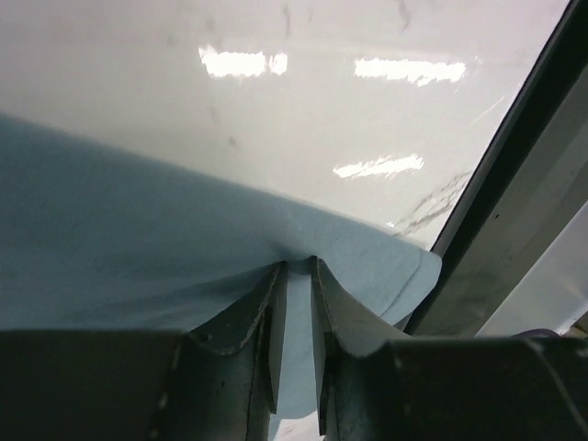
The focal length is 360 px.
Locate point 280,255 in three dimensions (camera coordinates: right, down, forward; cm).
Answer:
(-0.7, 1.4, 14.6)

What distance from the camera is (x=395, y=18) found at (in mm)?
103

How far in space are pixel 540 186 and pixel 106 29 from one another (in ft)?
0.764

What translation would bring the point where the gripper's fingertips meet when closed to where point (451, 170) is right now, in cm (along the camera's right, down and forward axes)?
(7.2, -4.2, 1.7)

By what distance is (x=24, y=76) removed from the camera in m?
0.072

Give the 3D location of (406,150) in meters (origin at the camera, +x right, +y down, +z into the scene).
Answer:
(0.042, -0.028, 0.142)

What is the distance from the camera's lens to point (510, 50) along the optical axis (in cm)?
13.3

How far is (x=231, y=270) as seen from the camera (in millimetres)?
137

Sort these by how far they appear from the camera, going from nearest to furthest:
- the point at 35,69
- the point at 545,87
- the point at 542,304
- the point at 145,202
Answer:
1. the point at 35,69
2. the point at 145,202
3. the point at 545,87
4. the point at 542,304

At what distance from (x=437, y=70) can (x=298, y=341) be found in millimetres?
143

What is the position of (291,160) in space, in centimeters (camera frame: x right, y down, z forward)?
(-0.2, -2.0, 11.8)

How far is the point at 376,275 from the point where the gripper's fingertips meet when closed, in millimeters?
60

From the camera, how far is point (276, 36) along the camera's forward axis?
0.090 m

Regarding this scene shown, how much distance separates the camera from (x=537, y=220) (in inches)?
9.69

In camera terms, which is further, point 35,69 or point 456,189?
point 456,189

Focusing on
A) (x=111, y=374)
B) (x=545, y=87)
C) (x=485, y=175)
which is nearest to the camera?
(x=111, y=374)

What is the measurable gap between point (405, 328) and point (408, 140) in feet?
0.603

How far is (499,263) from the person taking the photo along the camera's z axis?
0.264 metres

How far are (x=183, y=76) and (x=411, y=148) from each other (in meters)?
0.092

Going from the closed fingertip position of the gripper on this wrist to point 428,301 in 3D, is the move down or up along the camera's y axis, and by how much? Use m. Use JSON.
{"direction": "down", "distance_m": 0.039}

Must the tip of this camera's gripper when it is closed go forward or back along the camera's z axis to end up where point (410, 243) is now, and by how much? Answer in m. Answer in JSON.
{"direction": "forward", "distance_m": 0.042}

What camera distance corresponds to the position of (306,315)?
179 mm

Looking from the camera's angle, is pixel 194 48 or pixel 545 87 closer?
pixel 194 48

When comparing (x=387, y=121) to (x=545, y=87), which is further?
(x=545, y=87)

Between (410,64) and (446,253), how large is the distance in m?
0.144

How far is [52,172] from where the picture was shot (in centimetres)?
8.6

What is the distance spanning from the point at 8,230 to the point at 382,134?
11.6cm
